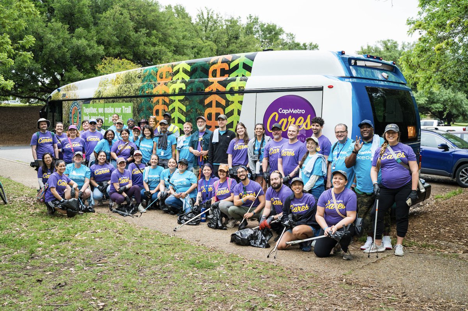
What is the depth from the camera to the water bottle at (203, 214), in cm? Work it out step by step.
Opposite edges: (203, 203), (203, 222)
Actual size across the view ~ 36.7 cm
Size in pixels = 222 - 203 = 19 px
Focal length ~ 410 px
Distance = focal length * actual size / size in pixels = 410 * 36.7 / 19 = 791.9 cm
